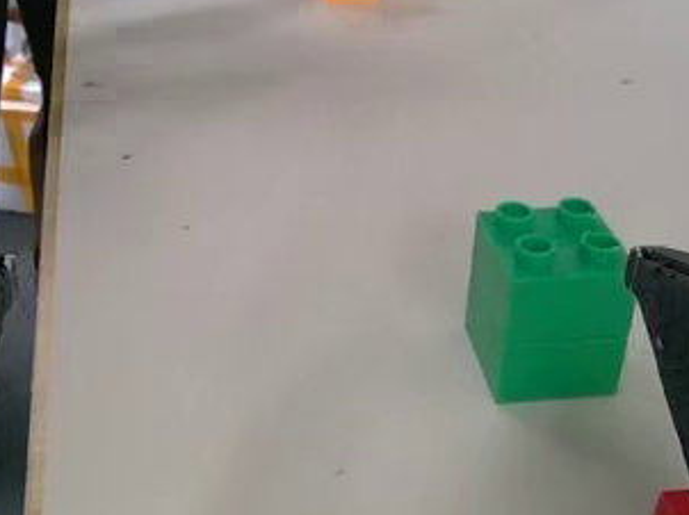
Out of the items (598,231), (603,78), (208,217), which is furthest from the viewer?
(603,78)

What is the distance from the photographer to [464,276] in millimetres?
276

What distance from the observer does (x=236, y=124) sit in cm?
36.3

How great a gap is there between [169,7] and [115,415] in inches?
12.09

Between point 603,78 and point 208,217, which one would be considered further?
point 603,78

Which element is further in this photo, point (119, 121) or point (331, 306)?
point (119, 121)

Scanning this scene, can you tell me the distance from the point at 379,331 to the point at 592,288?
0.063 meters

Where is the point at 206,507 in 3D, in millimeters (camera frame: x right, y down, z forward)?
(-31, 56, 203)

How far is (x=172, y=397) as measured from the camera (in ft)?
0.760

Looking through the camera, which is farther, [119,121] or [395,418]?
[119,121]

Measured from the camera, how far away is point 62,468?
0.212m

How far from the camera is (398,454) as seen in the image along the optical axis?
0.217m

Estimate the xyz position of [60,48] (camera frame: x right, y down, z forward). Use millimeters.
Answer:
(-139, -102, 426)

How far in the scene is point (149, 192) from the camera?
318mm

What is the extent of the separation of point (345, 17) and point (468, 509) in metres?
0.319

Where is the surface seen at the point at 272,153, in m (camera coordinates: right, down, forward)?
(-0.028, -0.040, 0.343)

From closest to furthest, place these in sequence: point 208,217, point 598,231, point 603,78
point 598,231 → point 208,217 → point 603,78

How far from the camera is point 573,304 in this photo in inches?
8.55

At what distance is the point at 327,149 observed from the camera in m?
0.346

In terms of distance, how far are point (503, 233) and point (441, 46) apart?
223 mm

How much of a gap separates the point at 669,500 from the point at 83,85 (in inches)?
12.35

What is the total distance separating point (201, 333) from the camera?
253 mm

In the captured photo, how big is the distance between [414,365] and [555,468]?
0.047 metres
